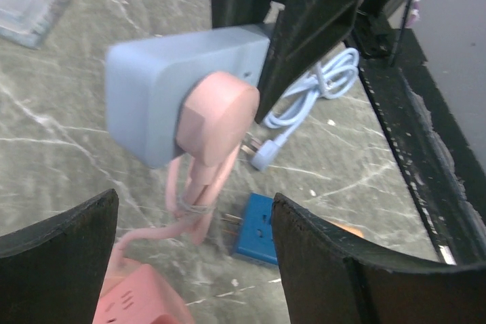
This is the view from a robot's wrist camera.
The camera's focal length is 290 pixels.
tool tip to the pink plug located at column 218, row 117: 0.06 metres.
